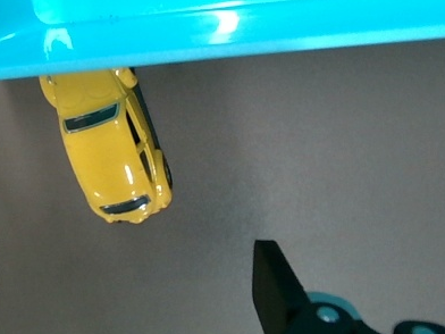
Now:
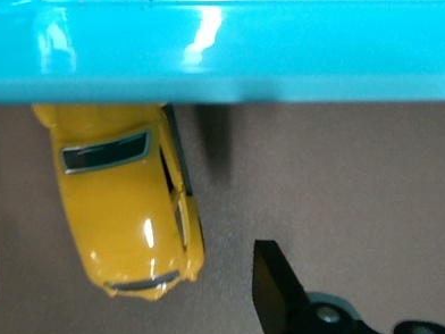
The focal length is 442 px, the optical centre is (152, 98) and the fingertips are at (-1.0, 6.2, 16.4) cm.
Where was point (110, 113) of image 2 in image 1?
[93, 91]
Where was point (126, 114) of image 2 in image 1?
[104, 92]
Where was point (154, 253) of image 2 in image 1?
[134, 187]
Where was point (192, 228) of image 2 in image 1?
[157, 169]
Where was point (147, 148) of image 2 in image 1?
[116, 113]
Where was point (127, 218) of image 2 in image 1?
[111, 163]
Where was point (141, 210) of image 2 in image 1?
[119, 156]
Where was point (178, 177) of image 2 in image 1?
[143, 132]
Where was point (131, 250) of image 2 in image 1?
[117, 186]
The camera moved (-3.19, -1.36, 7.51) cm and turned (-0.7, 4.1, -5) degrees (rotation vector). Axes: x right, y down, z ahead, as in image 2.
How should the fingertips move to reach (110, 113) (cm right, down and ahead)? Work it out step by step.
Same point in image 1: (93, 91)
Lens distortion: small
With the camera's turn undone = (93, 91) rotated by (0.7, -4.1, 5) degrees = (62, 79)
Parallax in x = 62 − 110 = -48 px
Pixels from centre = 62 − 152 = -90 px
Depth = (focal length × move right − pixels from centre × move ahead) / parallax = (442 × (-3.19) − (-90) × 7.51) / (-48) = (-1409.98 − (-675.9)) / (-48) = -734.08 / (-48) = 15.3 cm
Right of the camera = (x − centre x) × depth / focal length = (110 − 152) × 15.3 / 442 = -1.5 cm
Down from the camera = (y − centre y) × depth / focal length = (113 − 98) × 15.3 / 442 = 0.5 cm
From the fingertips = (right, down, depth) − fingertips = (-1.5, 0.5, 15.3) − (-1.0, 6.2, 16.4) = (-0.5, -5.7, -1.1) cm
Between the fingers? no
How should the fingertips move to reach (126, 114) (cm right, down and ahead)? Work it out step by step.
Same point in image 1: (104, 92)
Lens distortion: small
With the camera's turn undone = (104, 92) rotated by (0.7, -4.1, 5) degrees = (73, 81)
Parallax in x = 73 − 126 = -53 px
Pixels from centre = 73 − 152 = -79 px
Depth = (focal length × move right − pixels from centre × move ahead) / parallax = (442 × (-3.19) − (-79) × 7.51) / (-53) = (-1409.98 − (-593.29)) / (-53) = -816.69 / (-53) = 15.4 cm
Right of the camera = (x − centre x) × depth / focal length = (126 − 152) × 15.4 / 442 = -0.9 cm
Down from the camera = (y − centre y) × depth / focal length = (114 − 98) × 15.4 / 442 = 0.6 cm
From the fingertips = (right, down, depth) − fingertips = (-0.9, 0.6, 15.4) − (-1.0, 6.2, 16.4) = (0.1, -5.6, -1.0) cm
Between the fingers? no
